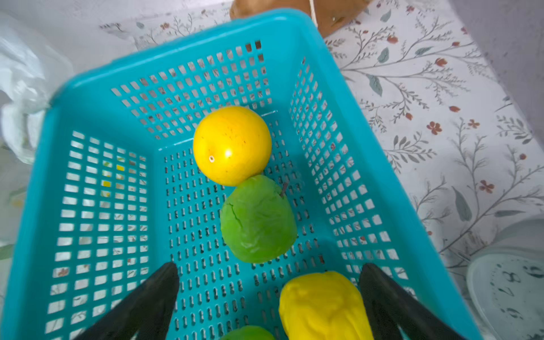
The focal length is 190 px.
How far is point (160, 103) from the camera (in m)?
0.232
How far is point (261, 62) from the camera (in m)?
0.220
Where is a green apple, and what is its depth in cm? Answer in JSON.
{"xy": [258, 219], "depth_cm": 17.3}
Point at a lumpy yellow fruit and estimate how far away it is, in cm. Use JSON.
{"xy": [324, 306], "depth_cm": 14.0}
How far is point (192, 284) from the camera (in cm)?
20.9
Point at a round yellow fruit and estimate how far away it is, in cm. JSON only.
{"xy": [232, 145], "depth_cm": 19.9}
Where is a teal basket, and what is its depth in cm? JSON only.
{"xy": [176, 44], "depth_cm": 19.1}
